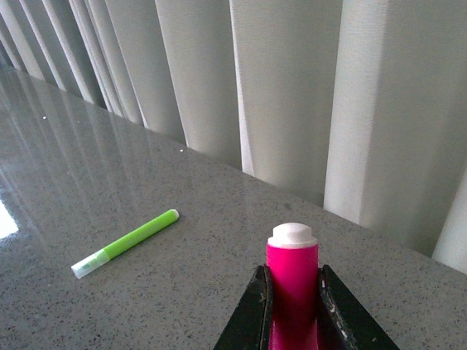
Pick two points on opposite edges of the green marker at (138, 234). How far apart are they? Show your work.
True size ≈ 13.4 cm
Endpoints: (75, 272), (177, 212)
Size in the image = √((177 − 75)² + (272 − 212)²) = 118 px
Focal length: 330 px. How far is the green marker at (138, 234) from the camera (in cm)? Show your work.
Depth = focal length × true size / size in the image = 330 × 13.4 / 118 = 37.5 cm
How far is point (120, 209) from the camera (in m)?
0.454
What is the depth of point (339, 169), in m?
0.388
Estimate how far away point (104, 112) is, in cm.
77.1
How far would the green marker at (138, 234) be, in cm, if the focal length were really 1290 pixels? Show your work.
Depth = focal length × true size / size in the image = 1290 × 13.4 / 118 = 146.5 cm
